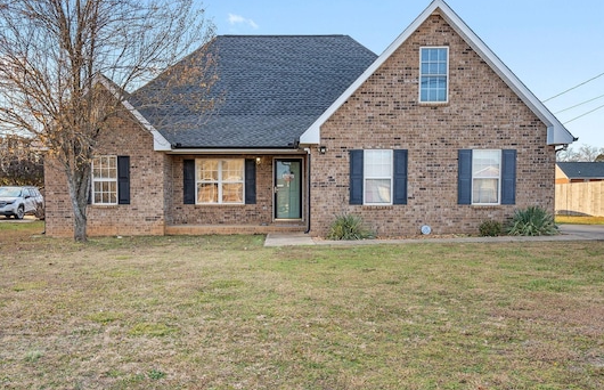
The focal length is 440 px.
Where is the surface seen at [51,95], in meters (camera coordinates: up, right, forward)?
(2.51, -6.31, 10.91)

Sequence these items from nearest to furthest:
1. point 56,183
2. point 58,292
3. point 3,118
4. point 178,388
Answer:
point 178,388, point 58,292, point 3,118, point 56,183

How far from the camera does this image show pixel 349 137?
1237 centimetres

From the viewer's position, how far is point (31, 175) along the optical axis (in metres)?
31.8

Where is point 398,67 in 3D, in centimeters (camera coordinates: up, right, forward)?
(348, 263, 1232)

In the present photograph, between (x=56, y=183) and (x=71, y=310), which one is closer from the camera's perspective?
(x=71, y=310)

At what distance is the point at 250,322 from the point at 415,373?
1.93 meters

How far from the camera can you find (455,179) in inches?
499

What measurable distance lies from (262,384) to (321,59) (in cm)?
1600

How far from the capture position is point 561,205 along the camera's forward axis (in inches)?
1177

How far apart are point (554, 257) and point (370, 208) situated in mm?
4693

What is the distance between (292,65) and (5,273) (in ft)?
41.7

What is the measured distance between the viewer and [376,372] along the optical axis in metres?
3.54

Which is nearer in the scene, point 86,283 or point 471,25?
point 86,283

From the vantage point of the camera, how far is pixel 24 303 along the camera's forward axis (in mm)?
5540

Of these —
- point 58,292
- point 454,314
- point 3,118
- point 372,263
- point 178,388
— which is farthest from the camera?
point 3,118

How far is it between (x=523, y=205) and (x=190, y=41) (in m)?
10.2

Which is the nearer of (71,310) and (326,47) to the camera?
(71,310)

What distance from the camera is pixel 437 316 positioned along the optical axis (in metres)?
5.08

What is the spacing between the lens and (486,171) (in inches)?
502

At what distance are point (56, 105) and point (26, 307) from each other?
7194mm

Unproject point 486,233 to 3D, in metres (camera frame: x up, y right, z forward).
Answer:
(-1.06, 5.07, 12.55)

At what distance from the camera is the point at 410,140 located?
41.1ft
